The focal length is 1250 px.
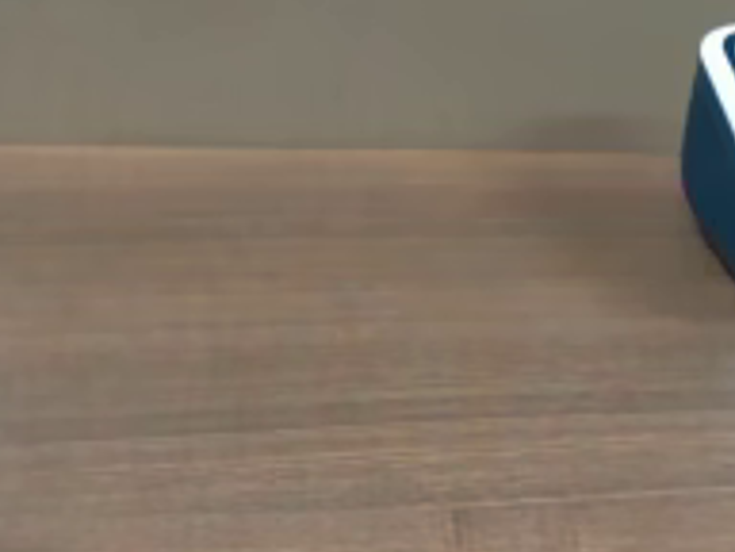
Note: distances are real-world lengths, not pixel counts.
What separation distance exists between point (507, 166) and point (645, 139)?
81 mm

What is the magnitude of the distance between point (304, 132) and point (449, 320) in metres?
0.180

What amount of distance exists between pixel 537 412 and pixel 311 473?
88mm

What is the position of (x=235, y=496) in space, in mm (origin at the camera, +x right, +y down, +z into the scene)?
(-41, 70, 393)

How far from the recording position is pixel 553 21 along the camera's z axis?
614 millimetres

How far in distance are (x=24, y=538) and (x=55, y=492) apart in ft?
0.076

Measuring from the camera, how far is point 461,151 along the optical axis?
2.089ft

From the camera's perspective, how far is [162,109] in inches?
24.47

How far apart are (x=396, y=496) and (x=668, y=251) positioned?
21.6 centimetres

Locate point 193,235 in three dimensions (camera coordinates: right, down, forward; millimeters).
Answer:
(-75, -17, 545)

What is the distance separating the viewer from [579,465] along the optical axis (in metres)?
0.414

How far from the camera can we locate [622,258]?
0.543 m

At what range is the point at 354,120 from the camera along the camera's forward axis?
24.90 inches

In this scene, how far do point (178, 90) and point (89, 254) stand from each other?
12.5 cm

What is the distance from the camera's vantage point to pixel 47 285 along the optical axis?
50.3cm

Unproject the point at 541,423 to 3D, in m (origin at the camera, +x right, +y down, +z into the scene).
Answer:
(0.061, 0.052, 0.433)

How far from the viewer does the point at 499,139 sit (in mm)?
643

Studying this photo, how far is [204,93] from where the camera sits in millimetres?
620
